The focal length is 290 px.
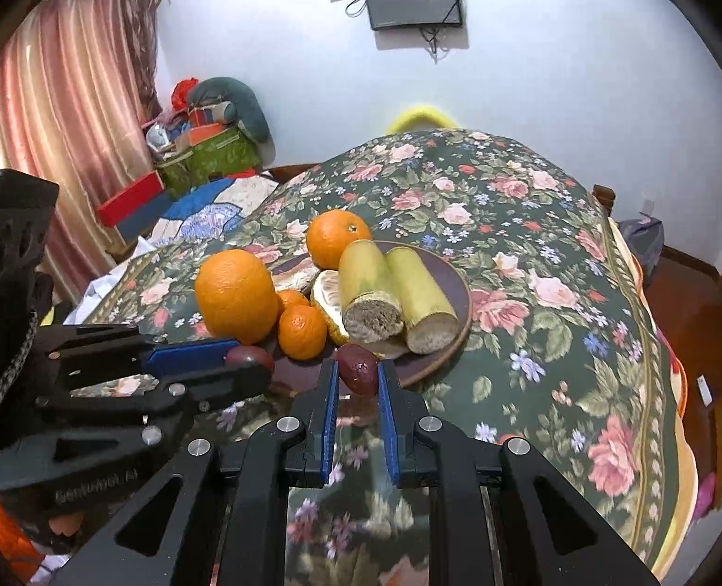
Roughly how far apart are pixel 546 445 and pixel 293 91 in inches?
65.83

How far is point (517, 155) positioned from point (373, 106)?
1.018 metres

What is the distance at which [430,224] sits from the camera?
345 mm

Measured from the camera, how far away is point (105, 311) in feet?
1.072

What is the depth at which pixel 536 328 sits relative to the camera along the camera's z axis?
19.2 centimetres

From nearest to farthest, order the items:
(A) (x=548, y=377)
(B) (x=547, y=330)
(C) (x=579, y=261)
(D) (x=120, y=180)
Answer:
(A) (x=548, y=377) → (B) (x=547, y=330) → (C) (x=579, y=261) → (D) (x=120, y=180)

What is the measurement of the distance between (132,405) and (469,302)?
20.6cm

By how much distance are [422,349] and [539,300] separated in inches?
5.34

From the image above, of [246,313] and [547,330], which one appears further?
[547,330]

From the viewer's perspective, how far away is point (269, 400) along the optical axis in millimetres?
183

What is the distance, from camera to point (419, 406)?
90mm

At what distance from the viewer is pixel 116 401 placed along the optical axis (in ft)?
0.225

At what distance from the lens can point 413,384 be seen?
6.79 inches

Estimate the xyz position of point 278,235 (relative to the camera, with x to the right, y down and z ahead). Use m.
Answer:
(-0.105, -0.074, 0.357)

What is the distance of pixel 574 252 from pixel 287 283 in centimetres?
31.5

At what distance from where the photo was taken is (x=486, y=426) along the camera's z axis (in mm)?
148

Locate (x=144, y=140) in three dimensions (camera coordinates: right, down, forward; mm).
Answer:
(-1325, -955, 1225)

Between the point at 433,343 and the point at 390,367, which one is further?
the point at 433,343

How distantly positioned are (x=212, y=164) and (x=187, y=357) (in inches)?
59.85

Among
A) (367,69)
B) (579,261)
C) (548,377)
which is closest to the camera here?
(548,377)

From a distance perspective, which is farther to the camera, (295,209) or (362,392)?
(295,209)

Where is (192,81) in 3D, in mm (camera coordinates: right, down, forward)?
(-1069, -1375, 1252)

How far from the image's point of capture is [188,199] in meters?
0.876
